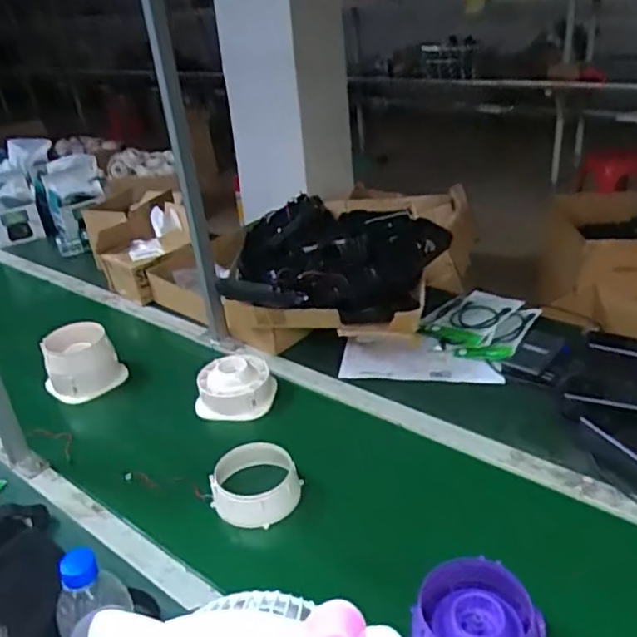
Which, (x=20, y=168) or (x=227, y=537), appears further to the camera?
(x=20, y=168)

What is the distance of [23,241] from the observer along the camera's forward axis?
5.838 ft

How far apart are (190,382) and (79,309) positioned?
0.596 m

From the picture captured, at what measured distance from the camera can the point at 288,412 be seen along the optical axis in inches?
41.71

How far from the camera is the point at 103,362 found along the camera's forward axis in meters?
1.112

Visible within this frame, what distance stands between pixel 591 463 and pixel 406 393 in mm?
310

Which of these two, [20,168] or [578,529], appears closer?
[578,529]

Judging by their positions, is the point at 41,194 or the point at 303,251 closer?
the point at 303,251

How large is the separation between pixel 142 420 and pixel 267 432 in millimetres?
263

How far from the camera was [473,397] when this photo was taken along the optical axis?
106.2cm

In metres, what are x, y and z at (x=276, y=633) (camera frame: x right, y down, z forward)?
(-0.030, 0.225, 0.448)

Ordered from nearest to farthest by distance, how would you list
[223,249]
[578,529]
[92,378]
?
[578,529], [92,378], [223,249]

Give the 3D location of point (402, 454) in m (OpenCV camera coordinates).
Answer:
(0.128, 0.208, 0.958)

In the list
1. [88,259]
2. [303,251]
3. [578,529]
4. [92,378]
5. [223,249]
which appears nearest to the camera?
[578,529]

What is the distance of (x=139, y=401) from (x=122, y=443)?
8.2 cm

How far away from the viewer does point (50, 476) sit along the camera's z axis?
96.4 cm

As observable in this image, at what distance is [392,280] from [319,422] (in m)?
0.314

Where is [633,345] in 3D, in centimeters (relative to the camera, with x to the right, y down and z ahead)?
(53.1, 4.6, 105.7)

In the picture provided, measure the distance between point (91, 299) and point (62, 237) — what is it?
331mm

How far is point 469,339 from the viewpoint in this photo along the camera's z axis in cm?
114.6

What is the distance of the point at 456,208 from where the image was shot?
2.406 m

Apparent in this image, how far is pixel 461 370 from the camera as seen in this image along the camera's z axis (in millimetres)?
1109

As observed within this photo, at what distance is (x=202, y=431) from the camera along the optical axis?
3.544 ft
